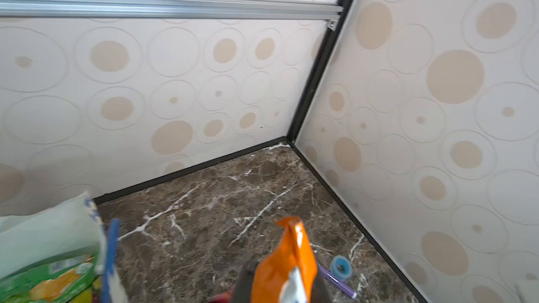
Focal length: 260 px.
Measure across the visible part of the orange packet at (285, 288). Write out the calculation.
Real size ~ 1.6 cm
Edge pixels: (252, 286), (311, 290)
Apparent size = sqrt((311 - 252)**2 + (290 - 286)**2) = 59 px
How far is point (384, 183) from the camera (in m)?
0.72
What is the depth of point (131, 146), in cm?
59.6
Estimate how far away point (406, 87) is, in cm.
61.6
